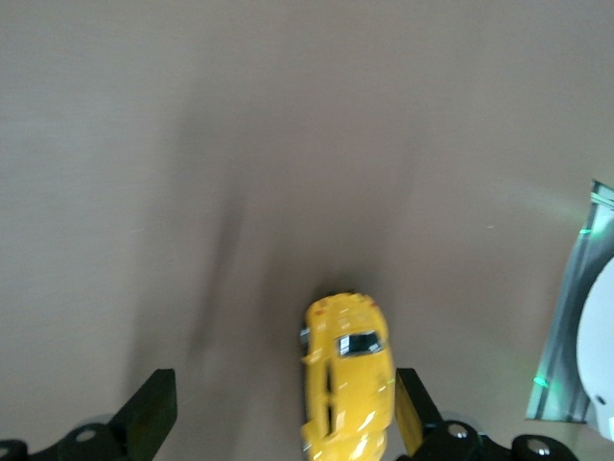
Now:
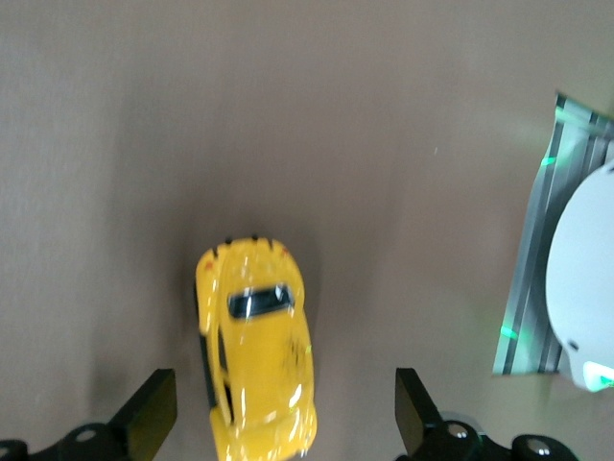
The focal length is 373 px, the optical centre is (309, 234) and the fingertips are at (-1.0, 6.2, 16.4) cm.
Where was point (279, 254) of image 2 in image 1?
[371, 307]
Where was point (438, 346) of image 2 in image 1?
[481, 388]
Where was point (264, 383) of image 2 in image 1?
[359, 406]
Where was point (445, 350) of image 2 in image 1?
[486, 392]
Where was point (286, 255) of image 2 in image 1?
[376, 308]
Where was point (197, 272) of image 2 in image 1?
[307, 315]
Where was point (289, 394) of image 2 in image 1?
[375, 416]
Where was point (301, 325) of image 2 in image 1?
[387, 363]
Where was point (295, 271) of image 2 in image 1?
[383, 321]
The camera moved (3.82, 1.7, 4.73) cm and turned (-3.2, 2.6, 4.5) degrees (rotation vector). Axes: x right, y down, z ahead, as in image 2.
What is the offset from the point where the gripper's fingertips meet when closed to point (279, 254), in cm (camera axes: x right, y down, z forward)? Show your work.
In image 1: (371, 307)
Lens distortion: small
With the camera's turn undone = (371, 307) rotated by (3.2, -2.6, -4.5) degrees = (358, 281)
Disparity in x = 358 - 279 = 79 px
Pixels from centre = 358 - 309 = 49 px
Depth = (focal length * move right - pixels from centre * move ahead) / disparity = (373 * 3.82 - 49 * 4.73) / 79 = (1424.86 - 231.77) / 79 = 1193.09 / 79 = 15.1 cm
Right of the camera = (x - centre x) * depth / focal length = (279 - 309) * 15.1 / 373 = -1.2 cm
Down from the camera = (y - centre y) * depth / focal length = (254 - 234) * 15.1 / 373 = 0.8 cm
Offset = (right, down, depth) - fingertips = (-1.2, 0.8, 15.1) - (-1.0, 6.2, 16.4) = (-0.2, -5.4, -1.3) cm
Would closing now pinch that exact spot? no
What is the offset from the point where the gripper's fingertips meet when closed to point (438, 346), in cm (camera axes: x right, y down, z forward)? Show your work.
In image 1: (481, 388)
Lens distortion: small
With the camera's turn undone = (481, 388) rotated by (3.2, -2.6, -4.5) degrees = (468, 349)
Disparity in x = 468 - 438 = 30 px
Pixels from centre = 468 - 309 = 159 px
Depth = (focal length * move right - pixels from centre * move ahead) / disparity = (373 * 3.82 - 159 * 4.73) / 30 = (1424.86 - 752.07) / 30 = 672.79 / 30 = 22.4 cm
Right of the camera = (x - centre x) * depth / focal length = (438 - 309) * 22.4 / 373 = 7.7 cm
Down from the camera = (y - centre y) * depth / focal length = (346 - 234) * 22.4 / 373 = 6.7 cm
Offset = (right, down, depth) - fingertips = (7.7, 6.7, 22.4) - (-1.0, 6.2, 16.4) = (8.7, 0.5, 6.0) cm
Would closing now pinch that exact spot? no
